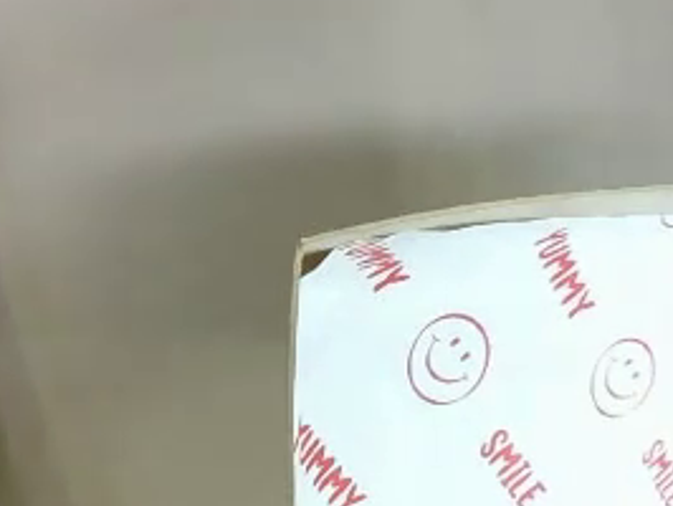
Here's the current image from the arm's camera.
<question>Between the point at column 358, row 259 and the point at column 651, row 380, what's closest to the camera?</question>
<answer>point at column 358, row 259</answer>
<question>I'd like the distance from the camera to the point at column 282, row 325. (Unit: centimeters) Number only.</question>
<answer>29.3</answer>
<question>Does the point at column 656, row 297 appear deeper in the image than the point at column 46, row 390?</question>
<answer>no</answer>
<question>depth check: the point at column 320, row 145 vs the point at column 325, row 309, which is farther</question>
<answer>point at column 320, row 145</answer>
